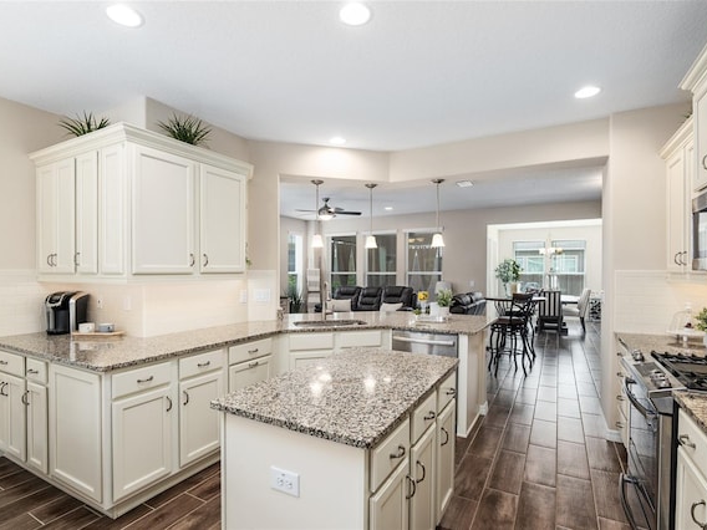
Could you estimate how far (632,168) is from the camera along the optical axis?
128 inches

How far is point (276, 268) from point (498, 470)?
2.61m

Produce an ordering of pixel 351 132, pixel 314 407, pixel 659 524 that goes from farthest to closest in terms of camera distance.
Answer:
pixel 351 132, pixel 659 524, pixel 314 407

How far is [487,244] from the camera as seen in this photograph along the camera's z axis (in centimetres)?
900

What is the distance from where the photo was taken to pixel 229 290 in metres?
3.68

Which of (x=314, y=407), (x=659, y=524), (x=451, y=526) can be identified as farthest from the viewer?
(x=451, y=526)

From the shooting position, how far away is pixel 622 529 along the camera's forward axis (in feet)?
7.20

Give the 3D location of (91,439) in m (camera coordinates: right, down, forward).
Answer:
(-1.49, 1.00, 2.19)

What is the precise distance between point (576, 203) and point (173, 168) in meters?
7.65

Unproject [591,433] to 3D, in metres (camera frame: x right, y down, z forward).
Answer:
(2.07, 1.46, 3.43)

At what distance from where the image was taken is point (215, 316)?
3.52 meters

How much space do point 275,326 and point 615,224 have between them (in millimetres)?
3044

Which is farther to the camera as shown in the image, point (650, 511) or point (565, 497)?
point (565, 497)

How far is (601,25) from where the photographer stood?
83.5 inches

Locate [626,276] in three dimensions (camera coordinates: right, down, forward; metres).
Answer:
(2.25, 0.10, 3.27)

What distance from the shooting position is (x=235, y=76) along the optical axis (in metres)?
2.66

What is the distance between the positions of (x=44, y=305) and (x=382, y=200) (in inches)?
235

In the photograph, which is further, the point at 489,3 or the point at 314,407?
the point at 489,3

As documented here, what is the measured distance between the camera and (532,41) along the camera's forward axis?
7.44 feet

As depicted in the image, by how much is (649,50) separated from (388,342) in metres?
2.82

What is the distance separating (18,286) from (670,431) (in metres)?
4.20

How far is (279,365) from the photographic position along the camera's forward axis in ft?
11.3

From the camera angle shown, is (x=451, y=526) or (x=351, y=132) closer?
(x=451, y=526)
